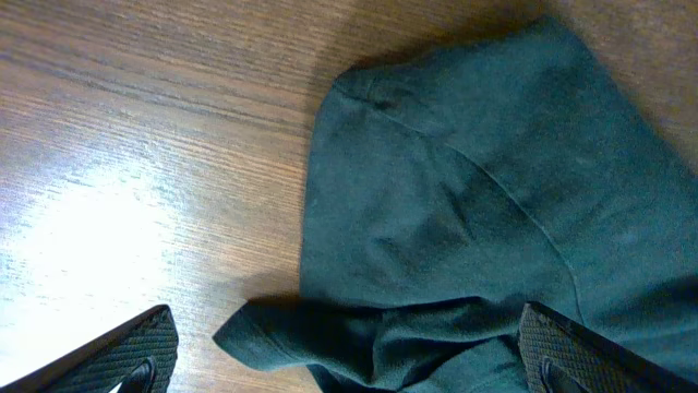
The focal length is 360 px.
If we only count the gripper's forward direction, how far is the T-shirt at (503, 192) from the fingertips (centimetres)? 8.6cm forward.
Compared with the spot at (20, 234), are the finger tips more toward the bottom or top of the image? The finger tips are nearer the bottom of the image than the spot at (20, 234).
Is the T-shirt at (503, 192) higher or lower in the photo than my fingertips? The T-shirt at (503, 192) is higher in the photo.
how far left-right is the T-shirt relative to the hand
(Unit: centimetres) 7.6cm right to line up with the T-shirt.
